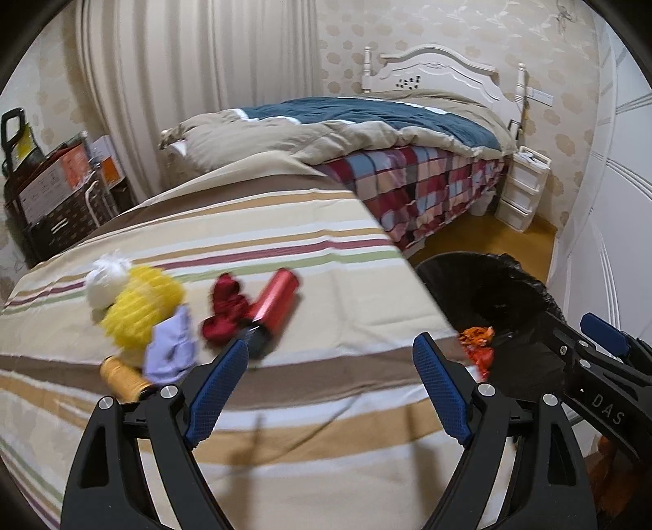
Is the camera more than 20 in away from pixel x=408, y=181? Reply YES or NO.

YES

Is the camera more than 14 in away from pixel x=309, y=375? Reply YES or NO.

NO

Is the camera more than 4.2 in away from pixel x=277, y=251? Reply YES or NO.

YES

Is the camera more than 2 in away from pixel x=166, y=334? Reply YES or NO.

YES

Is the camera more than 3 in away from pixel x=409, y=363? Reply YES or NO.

YES

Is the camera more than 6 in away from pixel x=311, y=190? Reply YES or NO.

YES

